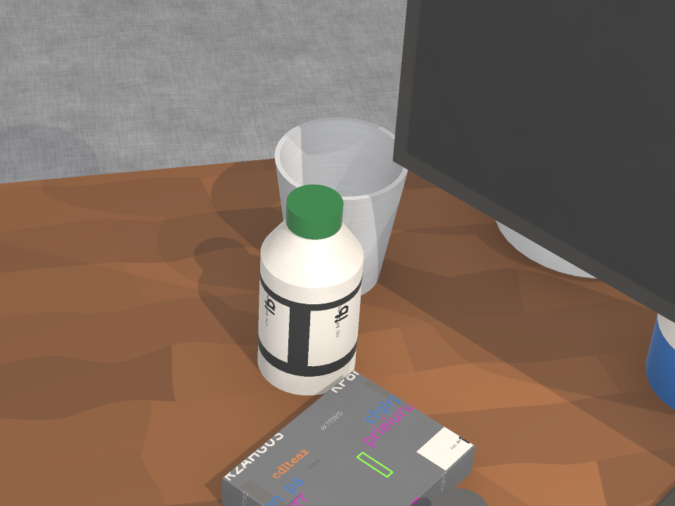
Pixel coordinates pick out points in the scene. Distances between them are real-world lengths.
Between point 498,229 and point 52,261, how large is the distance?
27.7 cm

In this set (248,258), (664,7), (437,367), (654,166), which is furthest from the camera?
(248,258)

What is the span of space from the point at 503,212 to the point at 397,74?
1653 millimetres

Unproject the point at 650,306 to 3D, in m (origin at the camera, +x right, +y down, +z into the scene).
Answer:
(0.150, 0.025, 0.804)

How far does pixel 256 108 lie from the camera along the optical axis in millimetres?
2396

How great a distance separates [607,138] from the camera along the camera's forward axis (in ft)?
2.530

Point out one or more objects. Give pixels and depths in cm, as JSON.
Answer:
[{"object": "box", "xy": [352, 455], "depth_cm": 87.2}]

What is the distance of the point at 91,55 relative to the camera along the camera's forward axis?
2474mm

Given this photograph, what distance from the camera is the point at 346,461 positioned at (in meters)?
0.868

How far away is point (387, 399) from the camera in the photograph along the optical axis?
903 mm

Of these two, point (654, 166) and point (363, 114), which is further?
point (363, 114)

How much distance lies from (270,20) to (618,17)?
1868 millimetres

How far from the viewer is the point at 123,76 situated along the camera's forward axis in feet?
8.003

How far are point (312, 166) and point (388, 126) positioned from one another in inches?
54.78

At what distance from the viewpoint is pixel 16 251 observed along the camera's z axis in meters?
1.013

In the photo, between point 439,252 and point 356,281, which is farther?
point 439,252

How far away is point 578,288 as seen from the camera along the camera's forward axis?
1.013m

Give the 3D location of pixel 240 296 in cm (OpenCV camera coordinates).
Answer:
(-5.8, 2.6, 99.2)
